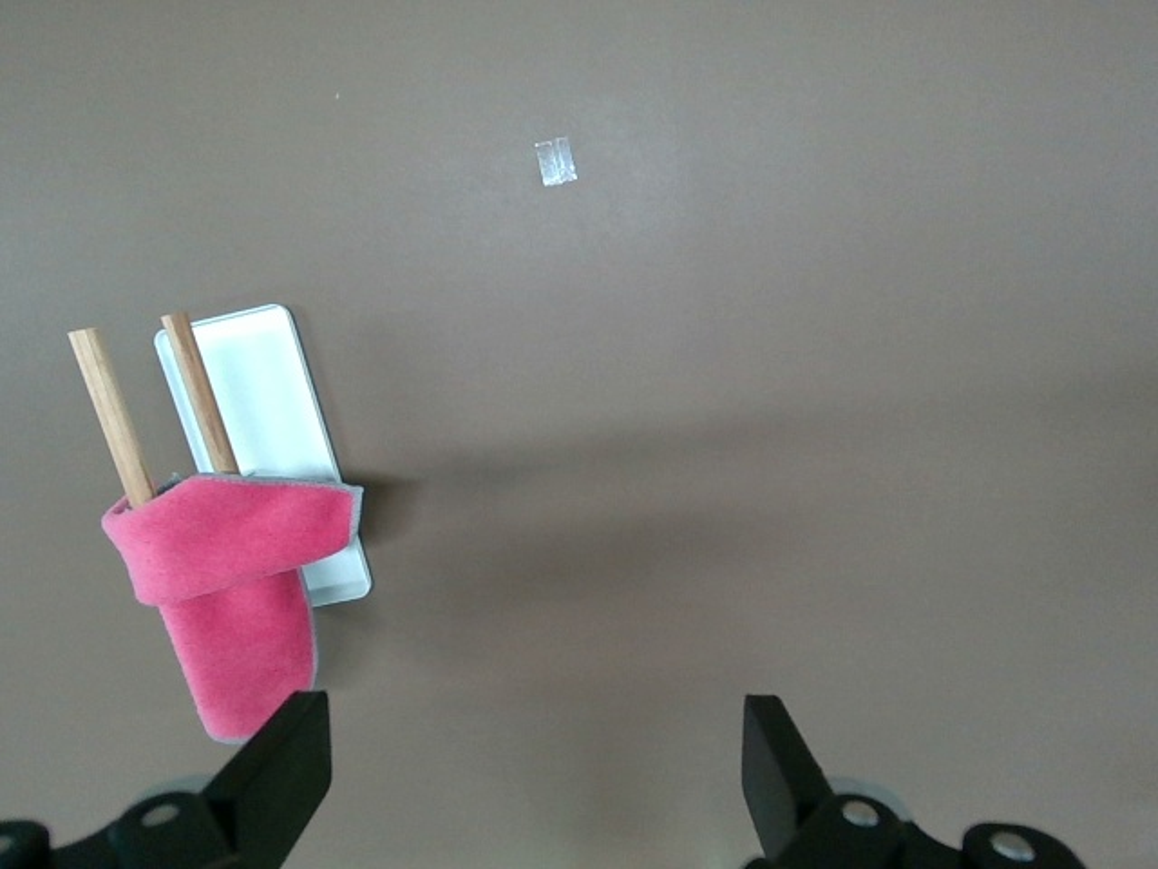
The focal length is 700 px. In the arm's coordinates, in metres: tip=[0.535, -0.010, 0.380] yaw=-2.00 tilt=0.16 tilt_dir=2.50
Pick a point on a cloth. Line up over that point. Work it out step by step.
Cloth: pixel (214, 551)
Where the gripper would land: (587, 404)
Error right in the image ≈ -0.225 m
Error up in the image ≈ -0.062 m
Image right, in the arm's axes = (cos(yaw), sin(yaw)) = (cos(-2.00), sin(-2.00)) = (-0.416, -0.909)
Image up, in the arm's axes = (-sin(yaw), cos(yaw)) = (0.909, -0.416)
Move = error right × image right + error up × image up = -0.225 × (-0.416, -0.909) + (-0.062) × (0.909, -0.416) = (0.037, 0.230) m
Target = tip + move = (0.535, -0.010) + (0.037, 0.230) = (0.572, 0.220) m
Distance to move = √(0.037² + 0.230²) = 0.233 m
Lined up already (within 0.02 m)? 0.233 ≥ 0.02, so no
